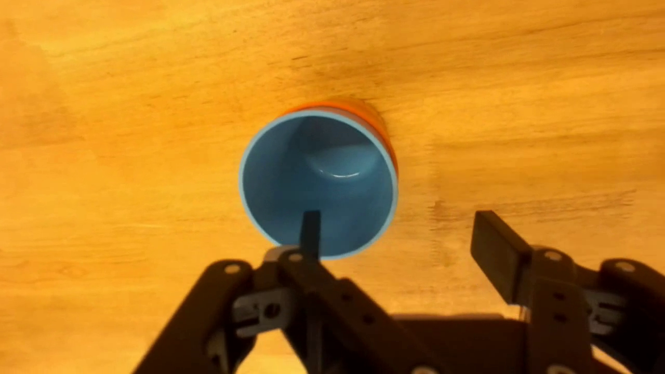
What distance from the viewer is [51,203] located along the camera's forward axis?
0.35 metres

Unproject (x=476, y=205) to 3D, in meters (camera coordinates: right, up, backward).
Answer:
(0.105, -0.013, -0.280)

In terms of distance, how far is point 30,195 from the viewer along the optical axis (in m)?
0.36

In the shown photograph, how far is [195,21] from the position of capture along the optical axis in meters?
0.27

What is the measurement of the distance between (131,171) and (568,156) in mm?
336

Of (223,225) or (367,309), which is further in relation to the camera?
(223,225)

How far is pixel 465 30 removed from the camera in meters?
0.24

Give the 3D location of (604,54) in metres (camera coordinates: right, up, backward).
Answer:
(0.163, 0.081, -0.229)

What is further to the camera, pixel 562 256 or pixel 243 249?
pixel 243 249

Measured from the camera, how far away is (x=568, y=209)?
26.8cm

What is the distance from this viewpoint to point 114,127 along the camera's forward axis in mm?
311

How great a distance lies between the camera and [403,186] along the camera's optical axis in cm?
28.4

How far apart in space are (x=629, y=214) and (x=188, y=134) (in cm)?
32.6

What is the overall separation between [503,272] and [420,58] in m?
0.16

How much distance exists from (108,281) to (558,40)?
1.409 ft

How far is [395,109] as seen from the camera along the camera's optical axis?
0.865 ft

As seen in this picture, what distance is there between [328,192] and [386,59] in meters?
0.10

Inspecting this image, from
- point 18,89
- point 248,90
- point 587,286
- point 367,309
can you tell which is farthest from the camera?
point 18,89

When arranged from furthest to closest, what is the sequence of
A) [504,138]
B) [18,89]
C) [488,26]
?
[18,89]
[504,138]
[488,26]

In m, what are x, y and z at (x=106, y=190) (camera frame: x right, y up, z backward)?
(-0.200, -0.001, -0.337)

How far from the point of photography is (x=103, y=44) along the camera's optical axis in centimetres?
28.6

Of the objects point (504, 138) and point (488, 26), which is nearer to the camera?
point (488, 26)
